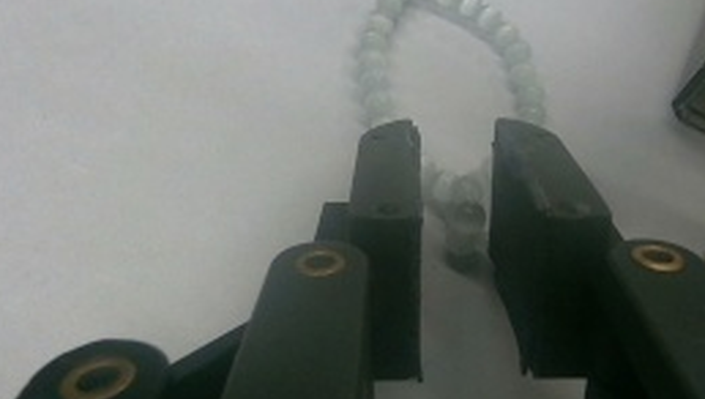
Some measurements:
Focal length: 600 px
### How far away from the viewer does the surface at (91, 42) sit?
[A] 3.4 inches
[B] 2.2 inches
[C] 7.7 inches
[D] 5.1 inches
[D]

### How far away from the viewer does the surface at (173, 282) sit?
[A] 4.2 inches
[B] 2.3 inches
[A]

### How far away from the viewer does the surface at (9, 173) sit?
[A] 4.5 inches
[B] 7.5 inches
[A]

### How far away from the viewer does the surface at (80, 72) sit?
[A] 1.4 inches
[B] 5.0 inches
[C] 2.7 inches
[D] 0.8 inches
[B]

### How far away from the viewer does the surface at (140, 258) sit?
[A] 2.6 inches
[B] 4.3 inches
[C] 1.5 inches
[B]

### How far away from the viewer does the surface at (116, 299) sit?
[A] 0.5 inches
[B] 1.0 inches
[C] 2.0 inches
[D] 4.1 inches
[D]

